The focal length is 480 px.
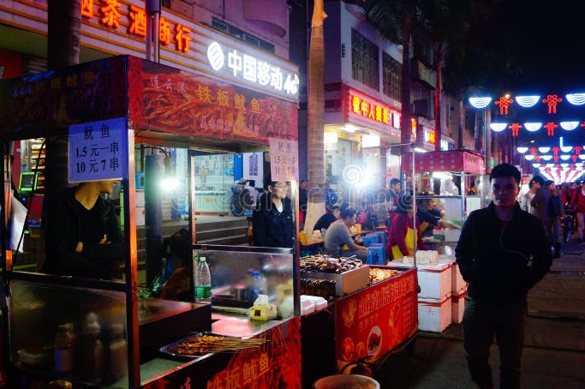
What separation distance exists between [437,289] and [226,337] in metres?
4.63

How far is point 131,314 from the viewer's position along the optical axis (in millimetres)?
3021

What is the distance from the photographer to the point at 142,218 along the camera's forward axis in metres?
14.1

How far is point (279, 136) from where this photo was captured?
4.36 meters

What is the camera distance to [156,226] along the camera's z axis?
27.4 ft

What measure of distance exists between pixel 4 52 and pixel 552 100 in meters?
19.0

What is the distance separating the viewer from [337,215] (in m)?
11.8

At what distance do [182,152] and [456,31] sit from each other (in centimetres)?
1549

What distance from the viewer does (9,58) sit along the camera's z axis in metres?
9.83

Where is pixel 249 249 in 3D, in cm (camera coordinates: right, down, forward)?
(-47, 61, 530)

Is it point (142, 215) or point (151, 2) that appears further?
point (142, 215)

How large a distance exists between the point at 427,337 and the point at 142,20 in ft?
28.5

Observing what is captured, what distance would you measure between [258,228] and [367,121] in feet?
46.2

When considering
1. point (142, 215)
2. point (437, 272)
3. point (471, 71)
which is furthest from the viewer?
point (471, 71)

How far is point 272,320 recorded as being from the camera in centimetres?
464

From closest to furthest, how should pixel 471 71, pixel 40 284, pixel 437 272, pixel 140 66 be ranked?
pixel 140 66
pixel 40 284
pixel 437 272
pixel 471 71

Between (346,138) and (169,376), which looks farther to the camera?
(346,138)

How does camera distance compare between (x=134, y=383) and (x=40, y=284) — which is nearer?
(x=134, y=383)

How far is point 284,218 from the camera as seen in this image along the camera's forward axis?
8.46m

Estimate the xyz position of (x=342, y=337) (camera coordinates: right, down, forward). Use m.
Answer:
(0.54, 1.55, 5.20)

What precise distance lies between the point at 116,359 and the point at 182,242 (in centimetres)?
328

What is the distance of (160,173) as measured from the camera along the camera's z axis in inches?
314

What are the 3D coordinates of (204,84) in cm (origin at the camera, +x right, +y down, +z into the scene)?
(-65, -81, 349)
